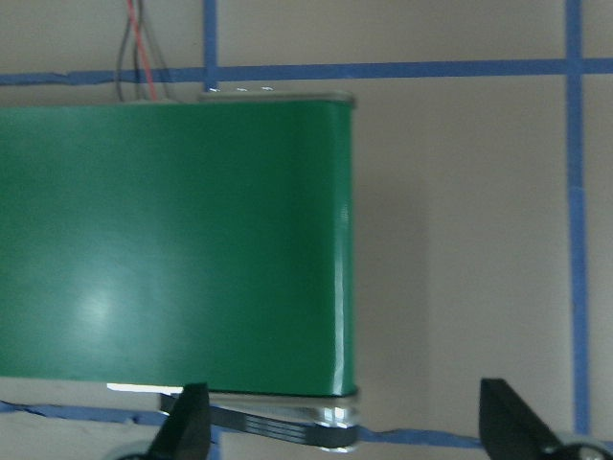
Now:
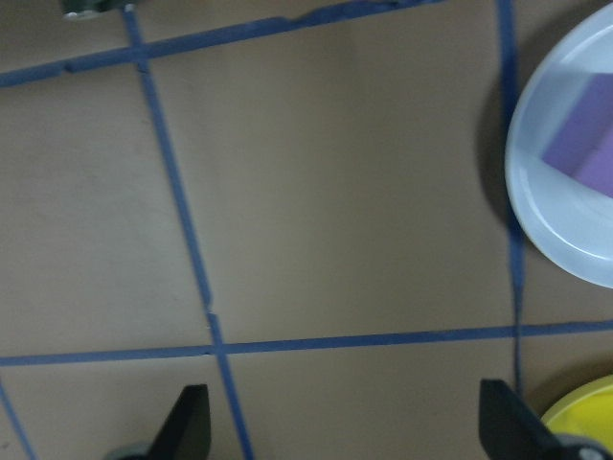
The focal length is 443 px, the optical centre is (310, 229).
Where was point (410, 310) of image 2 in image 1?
out of view
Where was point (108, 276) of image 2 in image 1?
out of view
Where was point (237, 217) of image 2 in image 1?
out of view
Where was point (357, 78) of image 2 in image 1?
out of view
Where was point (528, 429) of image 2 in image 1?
on the gripper
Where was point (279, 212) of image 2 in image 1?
out of view
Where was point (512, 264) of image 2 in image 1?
out of view
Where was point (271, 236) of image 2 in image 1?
out of view
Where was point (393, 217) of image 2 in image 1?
out of view
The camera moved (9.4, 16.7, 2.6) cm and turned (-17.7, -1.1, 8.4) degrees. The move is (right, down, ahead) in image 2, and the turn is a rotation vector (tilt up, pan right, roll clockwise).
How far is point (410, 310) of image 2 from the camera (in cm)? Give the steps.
Match in image 1: out of view, so can't triangulate
Estimated depth: about 35.3 cm
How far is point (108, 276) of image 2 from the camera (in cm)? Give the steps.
Match in image 1: out of view, so can't triangulate
Estimated depth: about 37.8 cm
